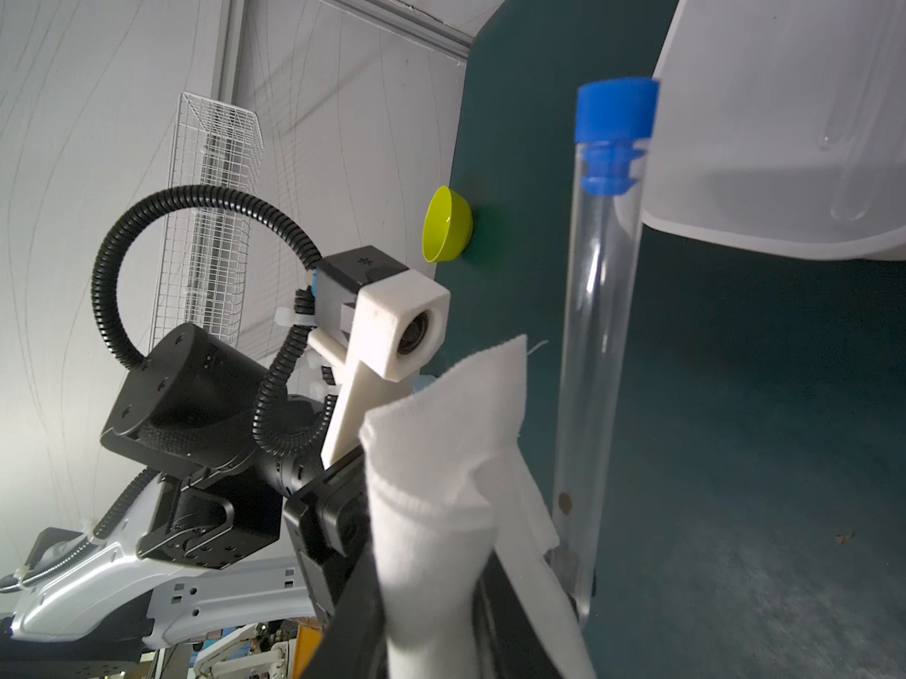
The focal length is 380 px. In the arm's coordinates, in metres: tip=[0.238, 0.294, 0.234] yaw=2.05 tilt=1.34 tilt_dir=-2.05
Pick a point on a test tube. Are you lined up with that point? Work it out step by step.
Test tube: at (614, 116)
Going straight down, the gripper lands at: (883, 545)
Gap right in the image ≈ 0.071 m (measured in the arm's xy plane; from this camera angle, the point appears left of the landing spot)
Gap up in the image ≈ 0.066 m
Image right, in the arm's axes = (cos(yaw), sin(yaw)) = (cos(2.05), sin(2.05)) = (-0.461, 0.887)
Image up, in the arm's axes = (-sin(yaw), cos(yaw)) = (-0.887, -0.461)
Move = gap right × image right + gap up × image up = 0.071 × (-0.461, 0.887) + 0.066 × (-0.887, -0.461) = (-0.091, 0.033) m
New position = tip + move = (0.238, 0.294) + (-0.091, 0.033) = (0.147, 0.327) m
Length of the move = √((-0.091)² + 0.033²) = 0.097 m
Lined up (within 0.02 m)? 0.097 ≥ 0.02, so no
